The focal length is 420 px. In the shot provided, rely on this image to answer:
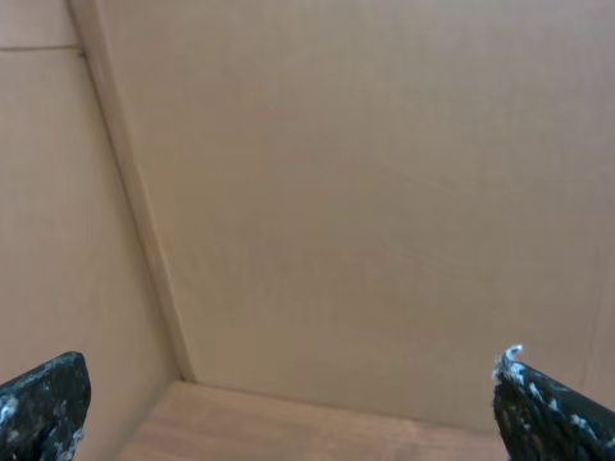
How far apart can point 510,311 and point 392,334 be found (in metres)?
0.175

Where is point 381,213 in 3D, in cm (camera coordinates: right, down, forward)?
(10.2, -2.4, 58.2)

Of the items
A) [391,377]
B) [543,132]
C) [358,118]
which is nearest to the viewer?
[543,132]

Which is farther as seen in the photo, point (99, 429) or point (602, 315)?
point (99, 429)

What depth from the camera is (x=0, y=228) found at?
549mm

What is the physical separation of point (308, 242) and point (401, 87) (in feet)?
0.852

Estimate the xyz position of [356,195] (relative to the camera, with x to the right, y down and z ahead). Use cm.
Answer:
(6.8, -4.9, 58.3)

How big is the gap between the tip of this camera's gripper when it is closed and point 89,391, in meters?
0.048

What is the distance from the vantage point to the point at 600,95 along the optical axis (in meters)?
0.444

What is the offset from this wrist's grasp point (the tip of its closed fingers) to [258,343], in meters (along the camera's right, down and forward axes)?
(-0.088, 0.174, 0.668)

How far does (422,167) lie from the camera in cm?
53.8

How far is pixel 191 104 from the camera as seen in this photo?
61.2 centimetres

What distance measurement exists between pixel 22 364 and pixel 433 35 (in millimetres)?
698

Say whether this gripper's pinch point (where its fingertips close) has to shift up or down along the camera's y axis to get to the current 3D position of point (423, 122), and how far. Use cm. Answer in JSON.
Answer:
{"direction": "up", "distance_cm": 16.7}

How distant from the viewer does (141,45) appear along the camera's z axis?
602mm

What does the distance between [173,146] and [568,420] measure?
2.153 ft

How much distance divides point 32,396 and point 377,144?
0.513 meters

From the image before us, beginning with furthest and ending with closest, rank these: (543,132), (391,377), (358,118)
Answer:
(391,377) → (358,118) → (543,132)

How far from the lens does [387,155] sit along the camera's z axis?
547mm

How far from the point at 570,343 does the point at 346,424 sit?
1.237 ft

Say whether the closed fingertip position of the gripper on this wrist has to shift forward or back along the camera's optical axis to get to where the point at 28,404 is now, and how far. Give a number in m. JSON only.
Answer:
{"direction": "back", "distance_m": 0.022}

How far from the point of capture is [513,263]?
0.550m

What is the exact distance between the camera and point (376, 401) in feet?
2.383

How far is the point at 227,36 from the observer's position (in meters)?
0.553

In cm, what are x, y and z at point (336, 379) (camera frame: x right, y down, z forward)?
(5.1, 26.4, 73.6)

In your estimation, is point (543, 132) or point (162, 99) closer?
point (543, 132)

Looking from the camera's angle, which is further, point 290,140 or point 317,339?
point 317,339
